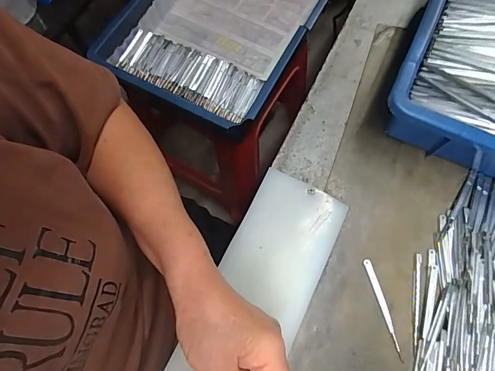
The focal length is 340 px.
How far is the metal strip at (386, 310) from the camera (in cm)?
32.6
